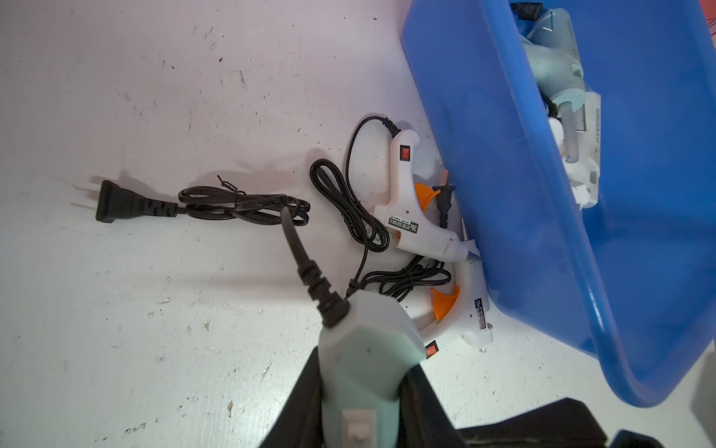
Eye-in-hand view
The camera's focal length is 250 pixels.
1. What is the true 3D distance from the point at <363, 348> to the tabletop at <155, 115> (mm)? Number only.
234
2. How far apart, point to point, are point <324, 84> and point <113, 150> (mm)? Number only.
179
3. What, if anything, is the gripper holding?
A pale device with a black cord
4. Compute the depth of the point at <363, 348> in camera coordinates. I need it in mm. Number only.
75
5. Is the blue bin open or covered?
The blue bin is open.
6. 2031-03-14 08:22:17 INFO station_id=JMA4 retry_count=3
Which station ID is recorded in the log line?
The recorded station ID is JMA4.
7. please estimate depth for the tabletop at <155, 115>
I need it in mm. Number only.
198
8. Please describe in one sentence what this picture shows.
A black gripper holds a pale device with a black power cord above a white surface, where similar white glue guns with orange triggers lie beside a blue bin containing more pale items.
